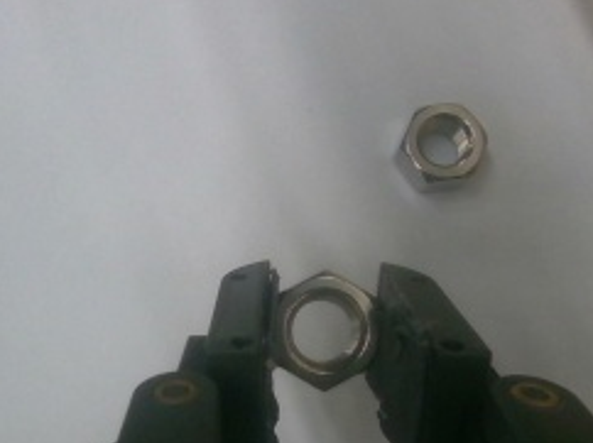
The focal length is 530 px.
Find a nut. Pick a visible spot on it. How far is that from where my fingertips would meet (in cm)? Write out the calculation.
Where the fingertips would meet: at (313, 312), depth ≈ 11.2 cm
Nut: at (442, 118), depth ≈ 14.3 cm
Ahead = object depth - fingertip depth = 14.3 - 11.2 = 3.1 cm
Right of the fingertips ≈ 3.7 cm
Down from the fingertips ≈ -5.0 cm
Distance = sqrt(ahead^2 + right^2 + down^2) = sqrt(3.1^2 + 3.7^2 + (-5.0)^2) = 6.9 cm
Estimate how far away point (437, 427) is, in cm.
7.6
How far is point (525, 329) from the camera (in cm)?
14.6
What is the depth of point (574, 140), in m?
0.150
